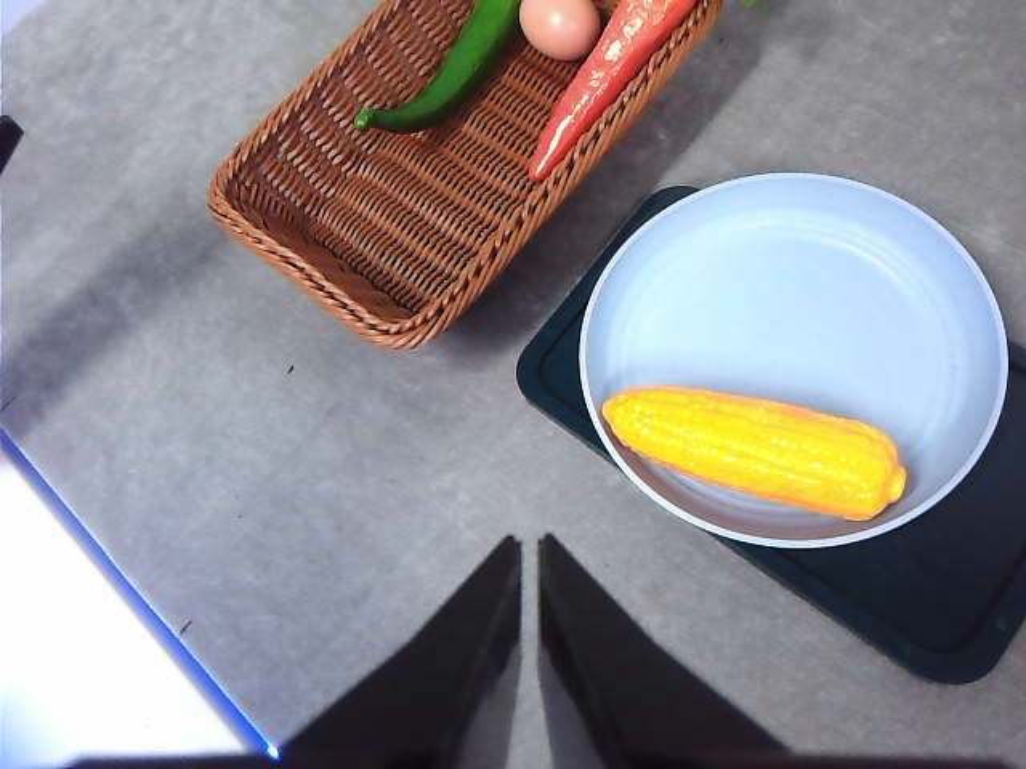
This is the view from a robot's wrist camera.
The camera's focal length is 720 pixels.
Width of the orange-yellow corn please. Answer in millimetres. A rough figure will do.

43 mm.

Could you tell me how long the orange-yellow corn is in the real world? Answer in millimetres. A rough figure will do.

138 mm.

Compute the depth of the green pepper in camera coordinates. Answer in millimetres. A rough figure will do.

473 mm.

